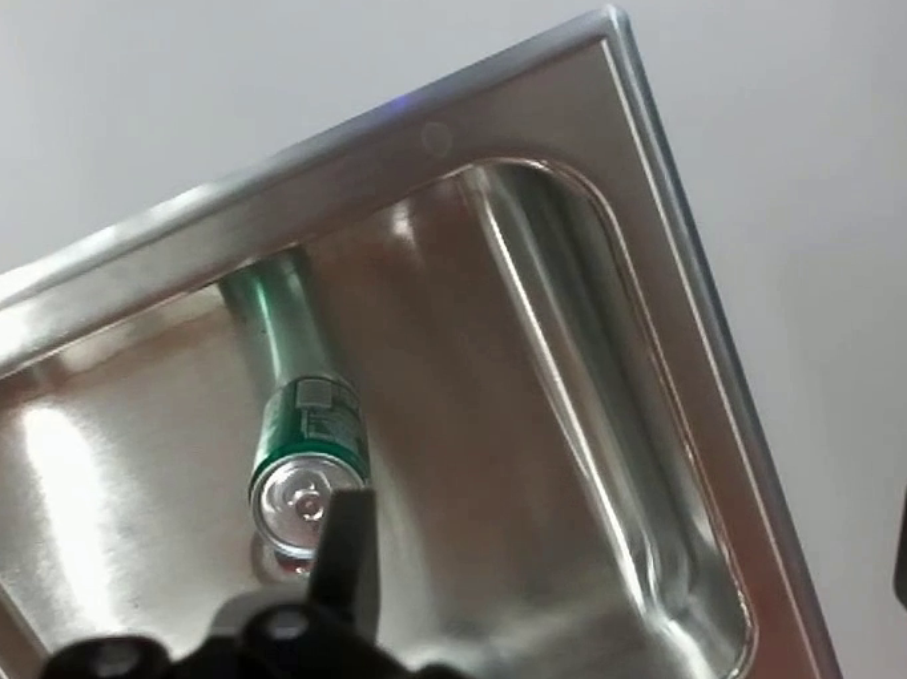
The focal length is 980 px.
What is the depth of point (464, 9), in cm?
37.3
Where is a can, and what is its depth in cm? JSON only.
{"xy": [314, 448], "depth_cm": 43.6}
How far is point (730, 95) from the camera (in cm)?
39.4
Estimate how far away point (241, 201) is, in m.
0.376
